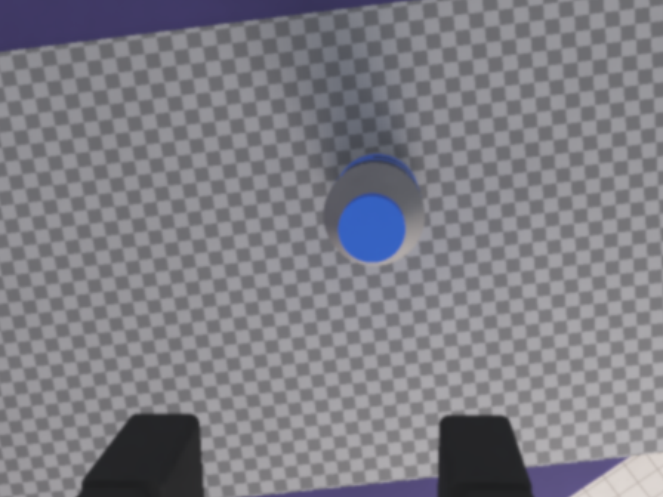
- the spot at pixel [444, 277] z distance from camera: 48 centimeters
- the spot at pixel [187, 403] z distance from camera: 51 centimeters
- the bottle @ [375, 213] z distance from camera: 33 centimeters
- the spot at pixel [429, 493] z distance from camera: 51 centimeters
- the spot at pixel [323, 14] z distance from camera: 46 centimeters
- the spot at pixel [345, 309] z distance from camera: 49 centimeters
